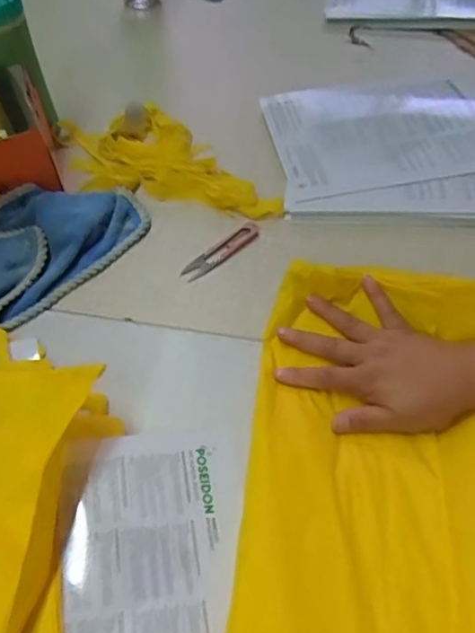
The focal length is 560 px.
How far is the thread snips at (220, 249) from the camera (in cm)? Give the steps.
Endpoints: (181, 276), (256, 225)
Actual size ≈ 10.0 cm
Size in pixels = √((256 − 181)² + (276 − 225)²) = 91 px
Distance from the camera = focal length × actual size ÷ size in pixels = 560 × 10.0 ÷ 91 = 61.5 cm
